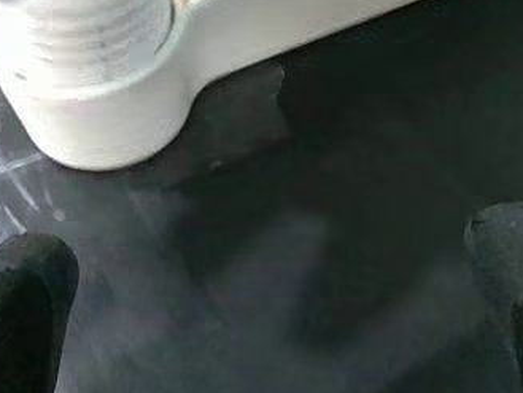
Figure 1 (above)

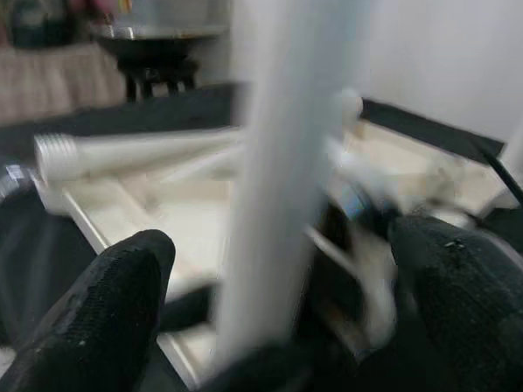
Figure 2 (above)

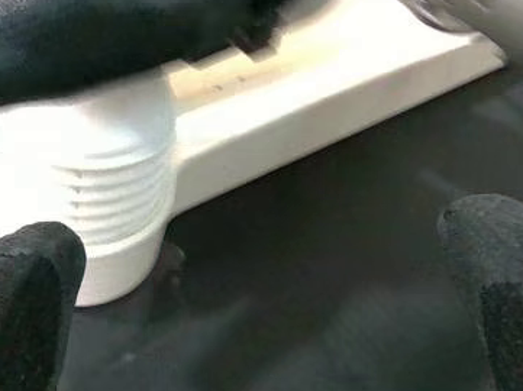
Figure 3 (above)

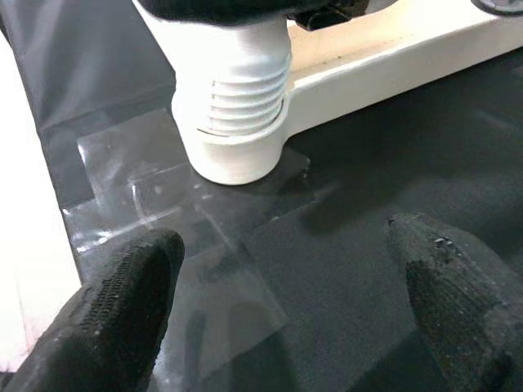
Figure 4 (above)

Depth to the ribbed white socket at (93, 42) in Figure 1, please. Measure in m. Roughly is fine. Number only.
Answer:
0.17
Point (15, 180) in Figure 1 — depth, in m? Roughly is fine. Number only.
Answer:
0.20
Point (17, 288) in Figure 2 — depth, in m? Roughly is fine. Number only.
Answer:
0.30
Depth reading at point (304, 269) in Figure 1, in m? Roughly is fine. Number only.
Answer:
0.18
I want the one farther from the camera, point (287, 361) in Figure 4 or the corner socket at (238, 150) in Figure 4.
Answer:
corner socket at (238, 150) in Figure 4
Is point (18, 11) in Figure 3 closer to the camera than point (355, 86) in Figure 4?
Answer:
yes
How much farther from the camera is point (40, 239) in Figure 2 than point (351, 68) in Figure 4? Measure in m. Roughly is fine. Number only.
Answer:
0.15
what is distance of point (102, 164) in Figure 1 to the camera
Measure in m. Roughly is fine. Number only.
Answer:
0.20
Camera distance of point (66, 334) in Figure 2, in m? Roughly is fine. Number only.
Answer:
0.06
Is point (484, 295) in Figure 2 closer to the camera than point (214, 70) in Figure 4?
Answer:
yes
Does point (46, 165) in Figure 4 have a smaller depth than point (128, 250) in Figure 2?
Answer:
no
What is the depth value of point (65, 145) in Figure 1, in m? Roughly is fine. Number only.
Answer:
0.20
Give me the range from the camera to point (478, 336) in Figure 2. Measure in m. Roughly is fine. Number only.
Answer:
0.06
